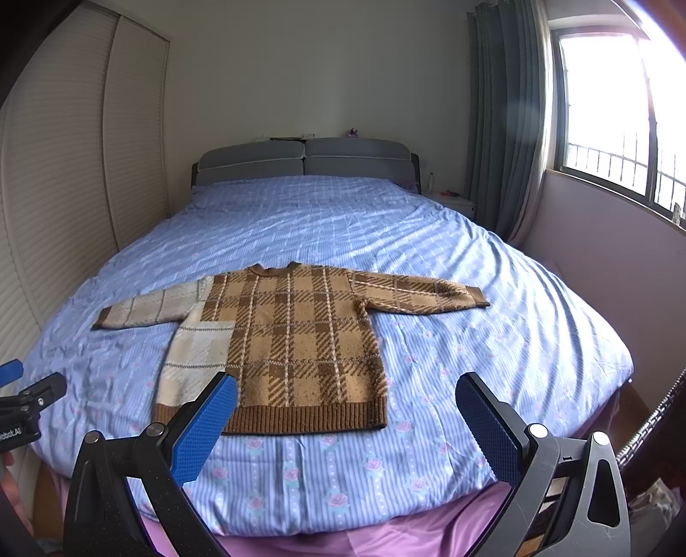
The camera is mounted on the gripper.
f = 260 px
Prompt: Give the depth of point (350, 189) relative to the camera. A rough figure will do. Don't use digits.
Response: Sixty-two inches.

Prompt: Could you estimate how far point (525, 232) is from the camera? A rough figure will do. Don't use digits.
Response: Sixty-two inches.

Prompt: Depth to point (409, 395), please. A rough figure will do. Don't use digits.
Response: Fifteen inches.

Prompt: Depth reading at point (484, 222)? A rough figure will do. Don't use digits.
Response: Eighty inches.

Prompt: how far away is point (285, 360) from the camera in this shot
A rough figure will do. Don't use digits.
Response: Seventeen inches.

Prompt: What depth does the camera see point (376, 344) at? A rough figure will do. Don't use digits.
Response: Eighteen inches.

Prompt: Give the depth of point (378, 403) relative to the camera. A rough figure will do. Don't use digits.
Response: Fourteen inches.

